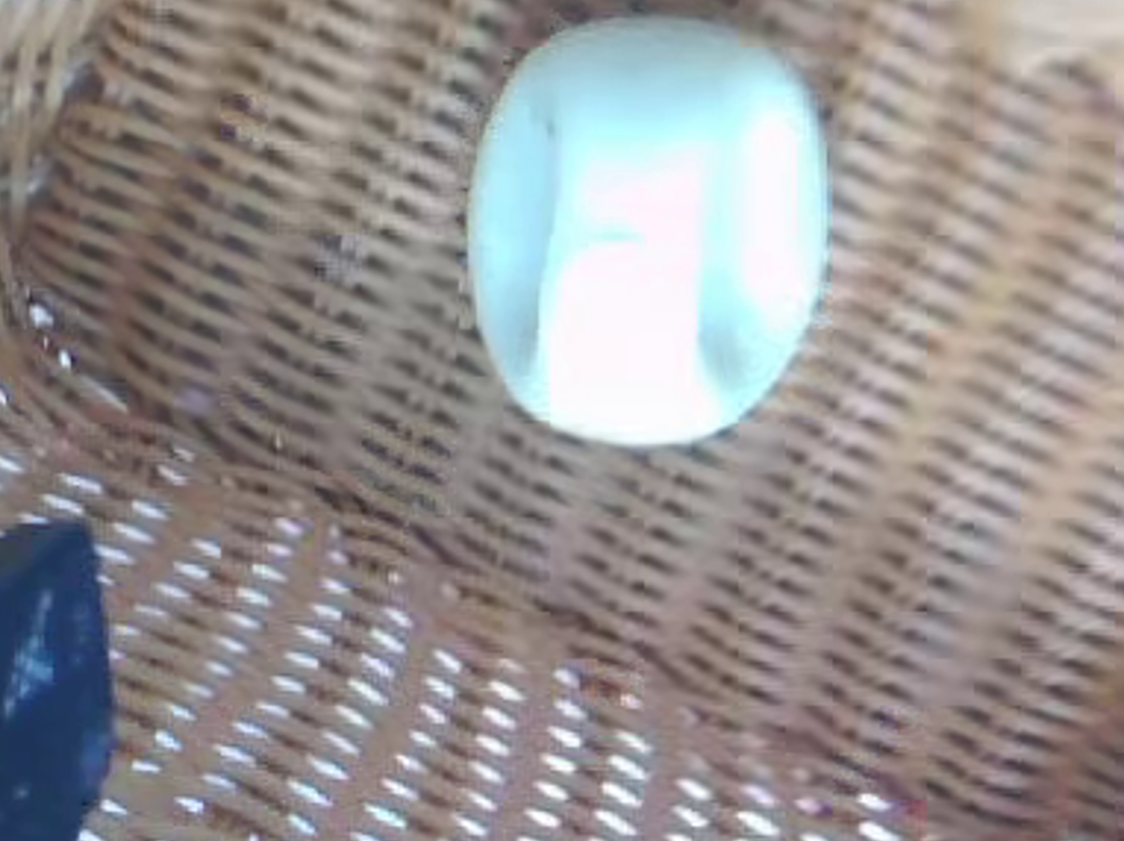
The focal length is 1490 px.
Tell me if the pastry would slide into a 20 mm opening without touching the sides. Format: JSON -> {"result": false}
The pastry is how far from the camera (mm)? Format: JSON -> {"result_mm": 206}
